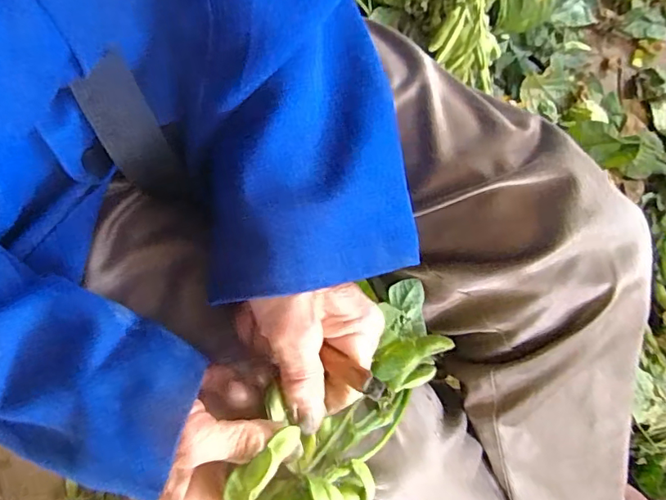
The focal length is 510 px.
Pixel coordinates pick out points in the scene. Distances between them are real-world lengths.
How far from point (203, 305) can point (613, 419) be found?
31.5cm

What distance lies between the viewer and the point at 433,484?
32.8 centimetres

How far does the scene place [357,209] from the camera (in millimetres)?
276

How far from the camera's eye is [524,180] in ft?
1.021

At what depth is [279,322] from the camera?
0.801ft

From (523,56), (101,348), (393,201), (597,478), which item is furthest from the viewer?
(523,56)

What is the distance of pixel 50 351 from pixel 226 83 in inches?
6.35

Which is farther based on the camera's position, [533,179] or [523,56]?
[523,56]

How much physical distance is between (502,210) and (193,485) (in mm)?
233

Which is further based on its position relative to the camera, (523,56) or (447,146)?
(523,56)

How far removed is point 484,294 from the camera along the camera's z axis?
33.8 centimetres

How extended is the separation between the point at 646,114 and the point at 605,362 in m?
0.546

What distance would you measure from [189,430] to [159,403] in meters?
0.019

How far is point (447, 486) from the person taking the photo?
344 mm

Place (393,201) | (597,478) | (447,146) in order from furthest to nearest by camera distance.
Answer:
1. (597,478)
2. (447,146)
3. (393,201)

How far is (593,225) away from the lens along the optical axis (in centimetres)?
30.2

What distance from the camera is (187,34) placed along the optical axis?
267 millimetres

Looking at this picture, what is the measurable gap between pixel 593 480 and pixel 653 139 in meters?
0.529

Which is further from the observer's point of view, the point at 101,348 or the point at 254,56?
the point at 254,56

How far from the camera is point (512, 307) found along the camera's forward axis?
0.329m

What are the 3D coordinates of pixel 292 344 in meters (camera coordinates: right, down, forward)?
(-0.021, 0.046, 0.241)

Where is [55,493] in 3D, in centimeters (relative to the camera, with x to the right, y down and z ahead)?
(-33.8, 29.5, 56.1)

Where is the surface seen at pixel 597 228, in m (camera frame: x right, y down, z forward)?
(0.143, -0.011, 0.305)
